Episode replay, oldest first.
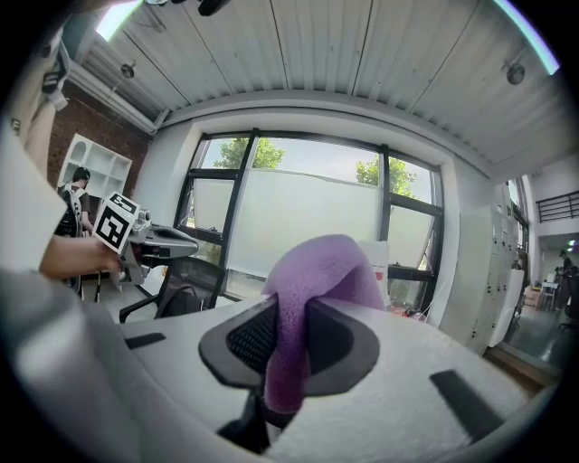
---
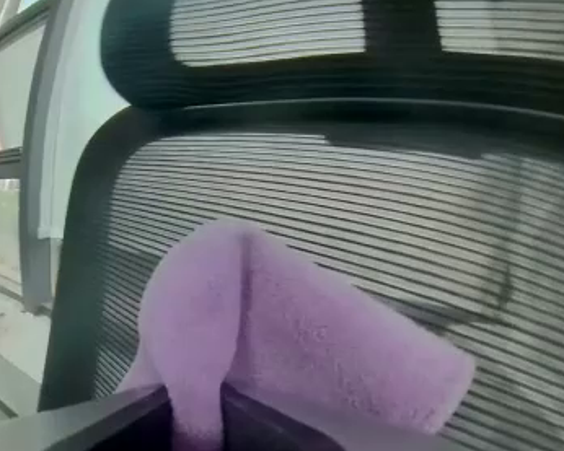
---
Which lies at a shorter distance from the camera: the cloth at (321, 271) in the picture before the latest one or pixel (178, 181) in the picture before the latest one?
The cloth at (321, 271) in the picture before the latest one sits closer.

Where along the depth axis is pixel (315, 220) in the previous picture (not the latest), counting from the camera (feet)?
About 4.9 feet.

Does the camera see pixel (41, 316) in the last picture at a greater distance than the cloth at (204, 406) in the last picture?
yes

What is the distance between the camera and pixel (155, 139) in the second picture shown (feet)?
The depth is 0.7 feet.

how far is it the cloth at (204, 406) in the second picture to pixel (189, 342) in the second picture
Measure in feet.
About 0.1 feet.

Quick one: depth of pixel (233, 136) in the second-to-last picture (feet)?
Approximately 5.7 feet.

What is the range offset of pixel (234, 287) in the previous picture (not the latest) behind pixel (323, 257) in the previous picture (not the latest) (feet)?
That's about 4.8 feet.

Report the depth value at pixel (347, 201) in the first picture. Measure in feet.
4.8 feet, roughly.

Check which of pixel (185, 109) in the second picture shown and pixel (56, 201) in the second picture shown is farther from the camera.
That would be pixel (56, 201) in the second picture shown.

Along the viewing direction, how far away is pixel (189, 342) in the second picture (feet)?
Roughly 0.3 feet.

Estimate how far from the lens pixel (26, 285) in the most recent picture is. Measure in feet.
Maybe 2.1 feet.

